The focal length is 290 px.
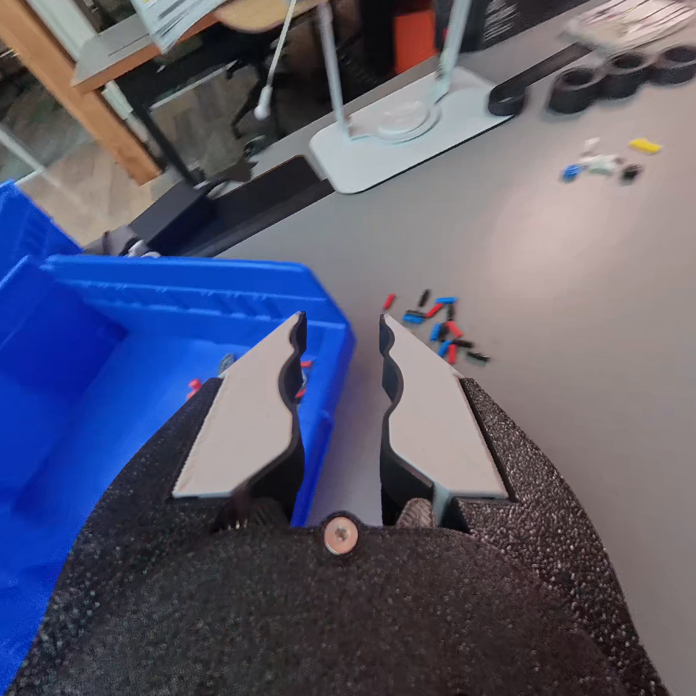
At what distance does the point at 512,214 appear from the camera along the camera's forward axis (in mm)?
271

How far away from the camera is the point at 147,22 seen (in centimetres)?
23.8

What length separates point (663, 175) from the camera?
24.7 centimetres

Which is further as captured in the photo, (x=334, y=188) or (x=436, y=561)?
(x=334, y=188)

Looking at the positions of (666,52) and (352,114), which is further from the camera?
(352,114)

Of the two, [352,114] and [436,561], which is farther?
[352,114]

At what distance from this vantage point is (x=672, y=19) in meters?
0.318

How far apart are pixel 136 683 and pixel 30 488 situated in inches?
14.12

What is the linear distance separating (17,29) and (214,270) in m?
2.417

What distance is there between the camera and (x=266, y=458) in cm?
6.9

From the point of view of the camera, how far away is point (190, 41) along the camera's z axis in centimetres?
115.9

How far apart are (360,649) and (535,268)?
274 mm

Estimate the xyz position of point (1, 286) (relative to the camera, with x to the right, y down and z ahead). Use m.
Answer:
(-0.287, -0.051, 0.242)

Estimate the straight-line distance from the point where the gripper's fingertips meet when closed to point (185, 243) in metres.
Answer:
0.341

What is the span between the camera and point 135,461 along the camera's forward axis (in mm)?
68

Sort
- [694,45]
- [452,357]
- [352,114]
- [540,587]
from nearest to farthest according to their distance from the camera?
[540,587], [452,357], [694,45], [352,114]

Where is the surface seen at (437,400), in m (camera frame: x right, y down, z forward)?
(0.027, 0.015, 0.087)

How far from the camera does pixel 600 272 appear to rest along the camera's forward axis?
0.736ft

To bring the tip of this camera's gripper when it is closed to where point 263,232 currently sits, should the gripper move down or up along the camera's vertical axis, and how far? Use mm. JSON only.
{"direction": "up", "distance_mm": 125}

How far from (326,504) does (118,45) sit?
6.157 feet

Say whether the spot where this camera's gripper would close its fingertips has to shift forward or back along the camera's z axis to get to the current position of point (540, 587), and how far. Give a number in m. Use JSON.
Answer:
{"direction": "back", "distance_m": 0.107}

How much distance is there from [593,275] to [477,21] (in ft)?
1.351

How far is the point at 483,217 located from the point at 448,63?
0.230 m

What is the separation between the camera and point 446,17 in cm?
39.8

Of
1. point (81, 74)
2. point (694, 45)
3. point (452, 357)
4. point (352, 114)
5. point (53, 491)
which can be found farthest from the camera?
point (81, 74)

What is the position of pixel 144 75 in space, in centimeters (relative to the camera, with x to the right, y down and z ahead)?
(-80.6, -107.8, 115.4)

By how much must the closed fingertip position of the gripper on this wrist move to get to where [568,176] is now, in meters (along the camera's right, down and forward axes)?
(0.203, -0.143, 0.116)
